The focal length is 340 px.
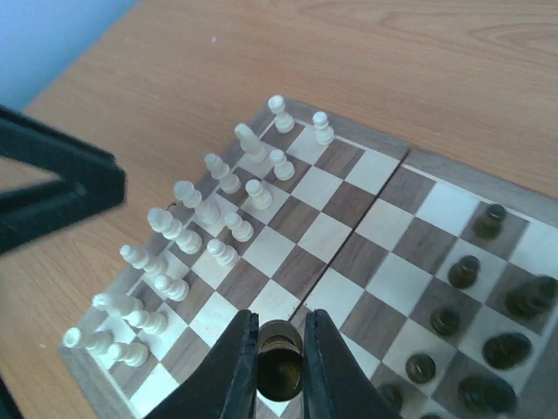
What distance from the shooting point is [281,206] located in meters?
0.266

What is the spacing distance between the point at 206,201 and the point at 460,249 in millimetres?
195

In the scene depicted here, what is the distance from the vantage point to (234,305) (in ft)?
0.785

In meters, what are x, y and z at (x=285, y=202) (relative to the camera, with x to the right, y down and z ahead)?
(0.005, -0.004, 0.266)

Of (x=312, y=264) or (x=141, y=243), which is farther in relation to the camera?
(x=141, y=243)

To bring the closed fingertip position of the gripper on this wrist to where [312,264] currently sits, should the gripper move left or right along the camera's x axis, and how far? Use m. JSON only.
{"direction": "right", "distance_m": 0.022}

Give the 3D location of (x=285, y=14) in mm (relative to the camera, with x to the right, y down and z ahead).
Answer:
(9, -242, 424)

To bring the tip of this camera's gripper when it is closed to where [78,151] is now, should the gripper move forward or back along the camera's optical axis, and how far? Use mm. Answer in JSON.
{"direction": "forward", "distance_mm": 24}

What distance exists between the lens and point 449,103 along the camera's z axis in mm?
294

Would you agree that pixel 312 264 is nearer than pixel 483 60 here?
Yes

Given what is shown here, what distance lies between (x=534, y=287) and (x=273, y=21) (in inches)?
15.72

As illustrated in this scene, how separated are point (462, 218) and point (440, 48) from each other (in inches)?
7.66

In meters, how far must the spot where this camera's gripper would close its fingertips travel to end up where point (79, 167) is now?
0.089

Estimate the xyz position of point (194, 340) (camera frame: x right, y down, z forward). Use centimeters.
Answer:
(-5.8, 9.2, 23.6)

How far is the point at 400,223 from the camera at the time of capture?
23.1 cm

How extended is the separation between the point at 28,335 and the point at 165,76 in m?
0.325

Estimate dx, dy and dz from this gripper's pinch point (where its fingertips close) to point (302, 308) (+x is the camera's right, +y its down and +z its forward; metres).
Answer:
(0.015, 0.034, 0.129)

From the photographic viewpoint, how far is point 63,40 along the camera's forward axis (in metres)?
0.557

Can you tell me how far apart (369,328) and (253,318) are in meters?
0.146

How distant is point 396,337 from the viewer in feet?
0.658

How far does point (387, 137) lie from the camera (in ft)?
0.872

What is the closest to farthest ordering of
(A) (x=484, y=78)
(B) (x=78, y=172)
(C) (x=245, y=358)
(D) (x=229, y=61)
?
(C) (x=245, y=358)
(B) (x=78, y=172)
(A) (x=484, y=78)
(D) (x=229, y=61)

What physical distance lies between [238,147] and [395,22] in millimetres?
221

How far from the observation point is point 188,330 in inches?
9.48

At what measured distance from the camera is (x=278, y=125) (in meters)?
0.297

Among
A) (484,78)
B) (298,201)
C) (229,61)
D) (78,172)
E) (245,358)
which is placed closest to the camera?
(245,358)

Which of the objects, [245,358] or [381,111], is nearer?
[245,358]
